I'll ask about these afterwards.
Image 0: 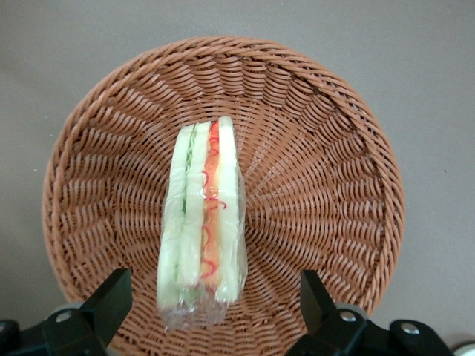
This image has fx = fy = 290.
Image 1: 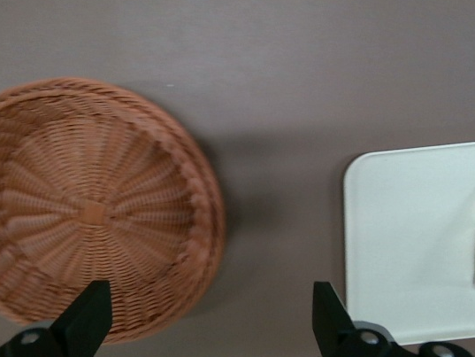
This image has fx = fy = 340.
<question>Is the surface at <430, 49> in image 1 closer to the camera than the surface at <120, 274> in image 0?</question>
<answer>no</answer>
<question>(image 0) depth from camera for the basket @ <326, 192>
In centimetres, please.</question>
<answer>around 27.1 cm</answer>
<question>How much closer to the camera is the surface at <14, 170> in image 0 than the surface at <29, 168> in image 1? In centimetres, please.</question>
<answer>10.2 cm</answer>
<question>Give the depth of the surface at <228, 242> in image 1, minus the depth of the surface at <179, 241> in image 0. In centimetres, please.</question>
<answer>25.0 cm</answer>
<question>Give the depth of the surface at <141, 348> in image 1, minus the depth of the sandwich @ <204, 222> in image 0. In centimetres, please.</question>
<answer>28.1 cm</answer>
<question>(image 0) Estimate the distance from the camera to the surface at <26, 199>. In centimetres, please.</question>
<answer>around 28.6 cm</answer>
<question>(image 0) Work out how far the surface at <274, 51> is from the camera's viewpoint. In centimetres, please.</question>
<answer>around 21.5 cm</answer>
